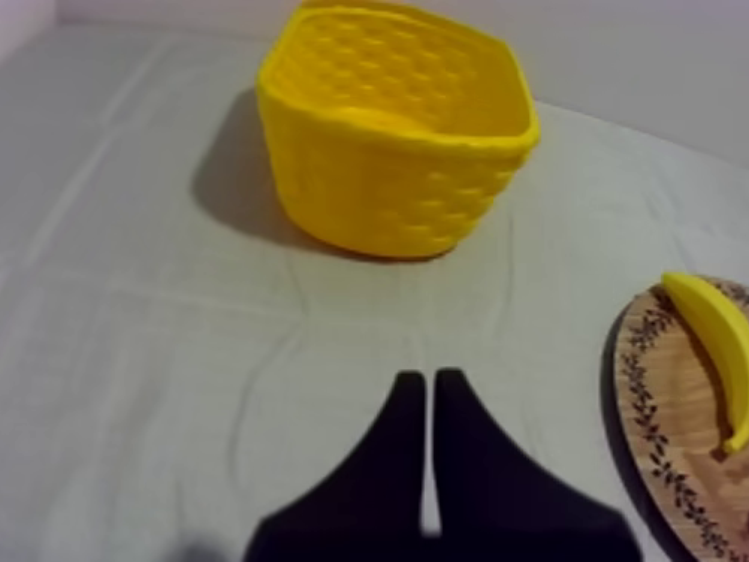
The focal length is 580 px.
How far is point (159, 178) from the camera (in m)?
0.425
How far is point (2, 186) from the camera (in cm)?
37.5
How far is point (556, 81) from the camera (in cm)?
66.7
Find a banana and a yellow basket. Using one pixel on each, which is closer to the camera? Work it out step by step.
Banana: pixel (716, 319), depth ≈ 41.0 cm
Yellow basket: pixel (395, 103), depth ≈ 54.1 cm
Comparison: 41.0 < 54.1
Closer: banana
